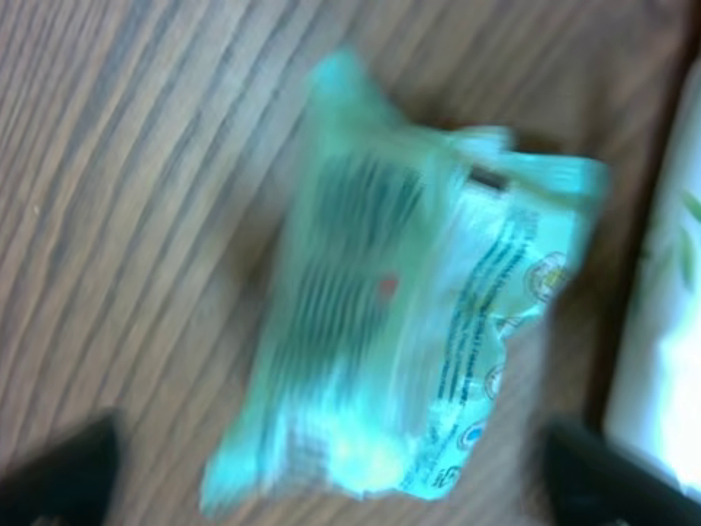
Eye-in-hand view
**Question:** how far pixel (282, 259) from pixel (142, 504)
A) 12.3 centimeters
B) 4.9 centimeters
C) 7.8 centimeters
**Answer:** A

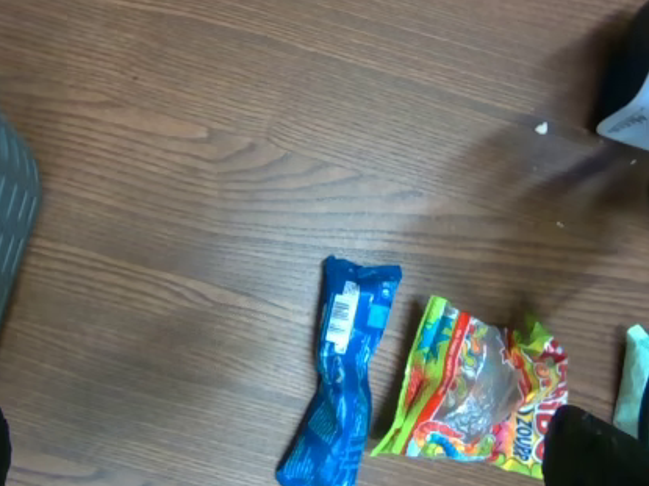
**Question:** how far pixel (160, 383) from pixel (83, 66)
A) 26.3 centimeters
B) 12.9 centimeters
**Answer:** A

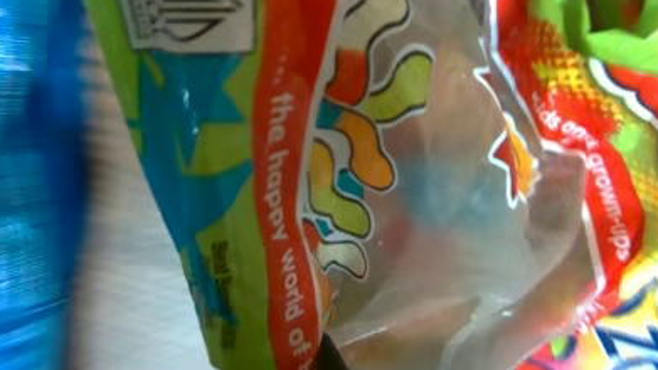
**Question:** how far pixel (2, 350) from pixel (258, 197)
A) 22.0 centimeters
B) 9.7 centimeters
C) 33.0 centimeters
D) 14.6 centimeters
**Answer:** B

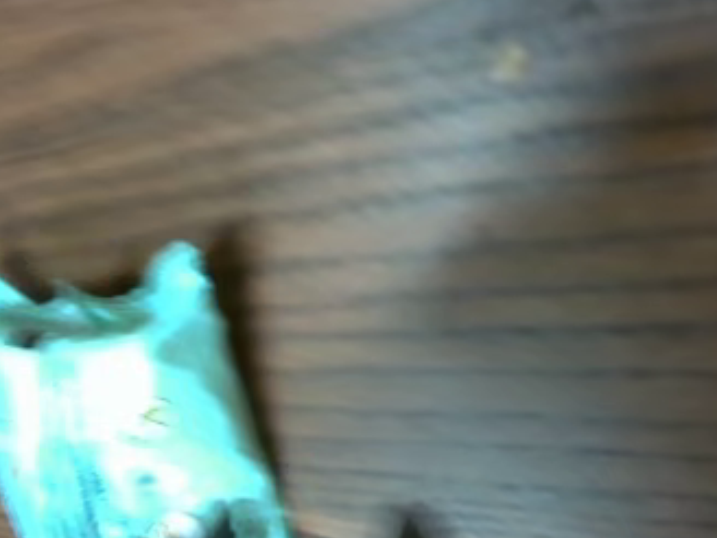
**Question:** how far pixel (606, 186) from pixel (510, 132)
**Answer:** 2.0 centimeters.

